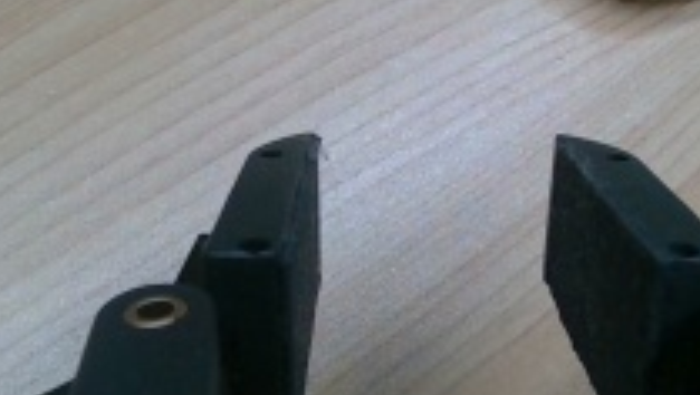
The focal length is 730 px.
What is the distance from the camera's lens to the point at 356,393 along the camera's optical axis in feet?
0.431

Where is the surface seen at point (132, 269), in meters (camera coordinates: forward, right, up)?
(0.141, -0.041, -0.014)

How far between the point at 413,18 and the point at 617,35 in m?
0.050

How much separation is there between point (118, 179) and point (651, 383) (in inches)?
4.34

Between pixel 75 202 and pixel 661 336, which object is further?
pixel 75 202

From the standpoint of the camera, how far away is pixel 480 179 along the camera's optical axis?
0.152 metres

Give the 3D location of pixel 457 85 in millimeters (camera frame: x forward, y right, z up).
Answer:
(163, 24, 26)

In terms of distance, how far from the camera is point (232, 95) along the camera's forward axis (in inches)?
6.31

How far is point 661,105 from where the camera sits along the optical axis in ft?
0.533

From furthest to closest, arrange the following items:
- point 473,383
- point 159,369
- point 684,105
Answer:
point 684,105 > point 473,383 > point 159,369

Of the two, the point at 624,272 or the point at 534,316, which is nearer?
the point at 624,272

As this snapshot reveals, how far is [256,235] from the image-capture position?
78 millimetres

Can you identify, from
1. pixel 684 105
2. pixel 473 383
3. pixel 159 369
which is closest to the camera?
pixel 159 369

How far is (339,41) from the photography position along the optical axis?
0.551ft

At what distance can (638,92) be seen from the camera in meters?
0.164

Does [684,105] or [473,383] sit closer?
[473,383]

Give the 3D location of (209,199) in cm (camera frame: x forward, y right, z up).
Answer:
(14.8, -2.8, 0.0)

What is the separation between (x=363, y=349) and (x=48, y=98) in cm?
8.7

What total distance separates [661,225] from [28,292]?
0.112 meters

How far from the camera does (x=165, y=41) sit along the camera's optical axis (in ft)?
0.546

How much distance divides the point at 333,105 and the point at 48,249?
65mm

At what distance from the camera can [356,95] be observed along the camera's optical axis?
6.35 inches
